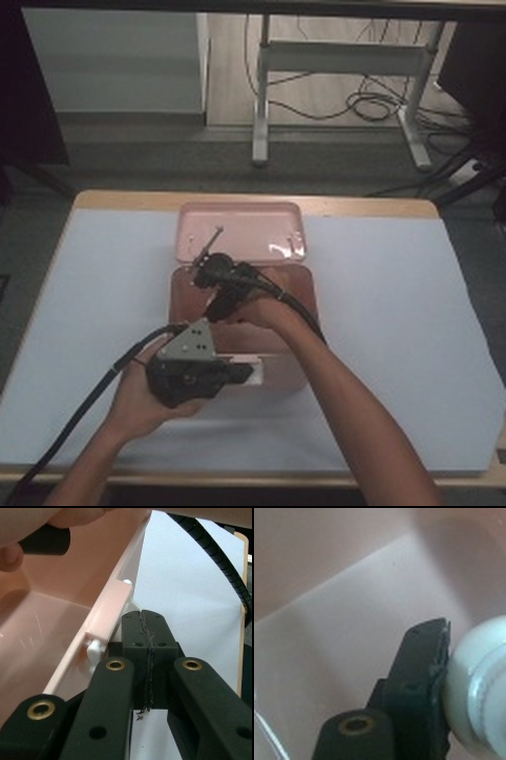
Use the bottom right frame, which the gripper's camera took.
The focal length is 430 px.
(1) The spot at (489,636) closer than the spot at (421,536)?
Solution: Yes
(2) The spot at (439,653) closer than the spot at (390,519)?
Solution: Yes
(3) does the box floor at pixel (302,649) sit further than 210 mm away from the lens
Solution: No
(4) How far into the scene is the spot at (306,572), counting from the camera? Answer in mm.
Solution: 157 mm
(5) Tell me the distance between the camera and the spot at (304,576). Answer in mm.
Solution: 157 mm
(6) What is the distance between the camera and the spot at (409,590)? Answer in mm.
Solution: 150 mm
